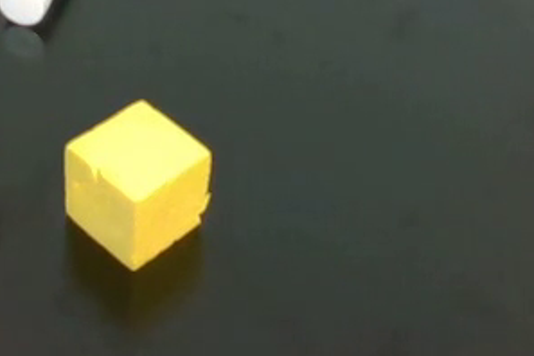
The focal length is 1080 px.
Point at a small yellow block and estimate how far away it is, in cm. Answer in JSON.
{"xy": [137, 173], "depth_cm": 34.4}
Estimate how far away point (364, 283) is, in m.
0.361
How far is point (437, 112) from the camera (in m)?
0.430
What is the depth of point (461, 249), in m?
0.377
